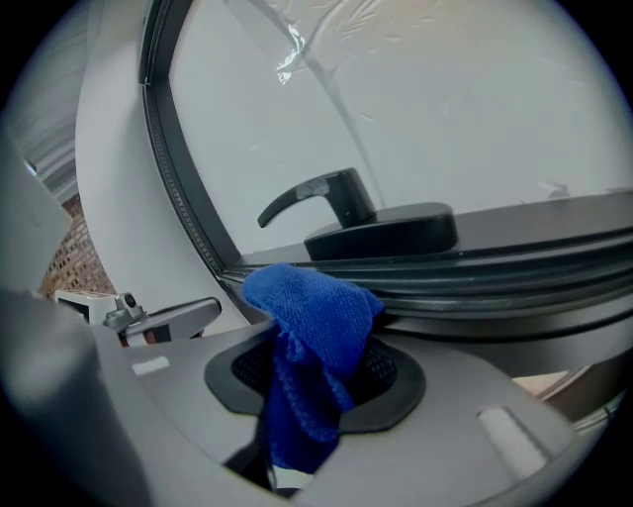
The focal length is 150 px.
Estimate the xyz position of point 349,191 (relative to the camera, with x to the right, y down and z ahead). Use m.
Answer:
(0.021, -0.036, 0.087)

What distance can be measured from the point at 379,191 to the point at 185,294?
542mm

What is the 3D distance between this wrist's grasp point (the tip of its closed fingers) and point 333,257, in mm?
57

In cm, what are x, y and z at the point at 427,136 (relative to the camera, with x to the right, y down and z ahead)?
(7.9, -8.1, 7.5)

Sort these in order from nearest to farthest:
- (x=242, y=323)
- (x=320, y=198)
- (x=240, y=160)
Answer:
(x=320, y=198), (x=240, y=160), (x=242, y=323)

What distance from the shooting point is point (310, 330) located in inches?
2.79

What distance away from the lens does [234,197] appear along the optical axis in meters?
0.266

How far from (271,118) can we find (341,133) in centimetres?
9.1

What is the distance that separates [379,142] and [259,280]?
136mm

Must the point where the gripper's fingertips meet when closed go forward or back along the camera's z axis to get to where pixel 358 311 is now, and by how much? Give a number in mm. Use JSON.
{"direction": "back", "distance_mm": 30}

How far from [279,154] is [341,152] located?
80 mm

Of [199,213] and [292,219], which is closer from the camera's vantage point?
[292,219]

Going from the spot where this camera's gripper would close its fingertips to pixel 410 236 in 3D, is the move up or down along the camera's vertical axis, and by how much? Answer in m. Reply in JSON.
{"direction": "up", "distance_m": 0.061}

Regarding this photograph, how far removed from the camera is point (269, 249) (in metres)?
0.285

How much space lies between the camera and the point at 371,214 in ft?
0.309

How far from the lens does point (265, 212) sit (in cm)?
15.0

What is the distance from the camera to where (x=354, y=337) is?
0.073m

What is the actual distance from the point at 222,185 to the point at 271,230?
6.55 inches

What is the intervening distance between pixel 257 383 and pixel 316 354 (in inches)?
1.69

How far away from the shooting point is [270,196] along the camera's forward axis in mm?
203

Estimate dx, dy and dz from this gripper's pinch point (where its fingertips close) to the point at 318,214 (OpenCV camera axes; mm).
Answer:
(10, -95, 65)

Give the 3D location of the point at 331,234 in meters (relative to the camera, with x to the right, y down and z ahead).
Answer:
(0.011, -0.012, 0.108)

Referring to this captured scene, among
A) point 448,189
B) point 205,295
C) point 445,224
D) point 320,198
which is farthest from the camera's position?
point 205,295

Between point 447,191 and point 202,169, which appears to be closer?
point 447,191

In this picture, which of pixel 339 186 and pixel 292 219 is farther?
pixel 292 219

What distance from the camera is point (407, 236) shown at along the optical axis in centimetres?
7.3

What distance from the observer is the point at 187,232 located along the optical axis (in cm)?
35.7
